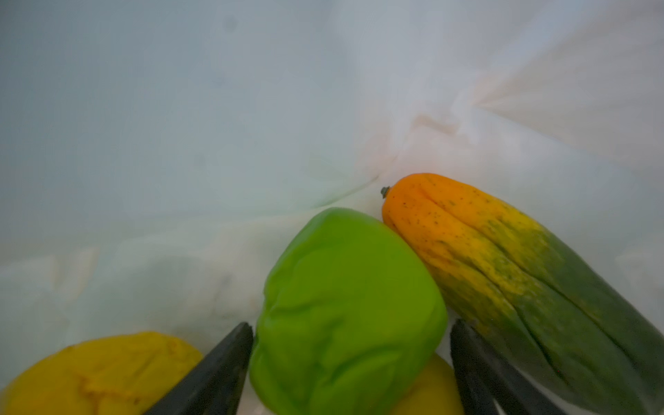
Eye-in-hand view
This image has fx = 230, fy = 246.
Prompt: Camera distance of the surface at (285,99)? Report lengths in metres. Number only.
Response: 0.193

Prompt: How much is the distance from the surface at (285,99) to the surface at (80,256)? Report lengths in metres. Number only.
Response: 0.178

Prompt: Along the viewing direction, how far away is the surface at (608,356)? Report lengths in metres. Number only.
Response: 0.076

Prompt: Estimate the real-world distance between the surface at (83,391) and the surface at (422,208). Report lengths in metres. Number only.
Response: 0.135

Prompt: the depth at the surface at (80,256)? Report lengths in metres. Number only.
Response: 0.158

Prompt: Please tell me the depth of the surface at (83,391) as seen from the camera. Report lengths in metres. Number only.
Response: 0.075

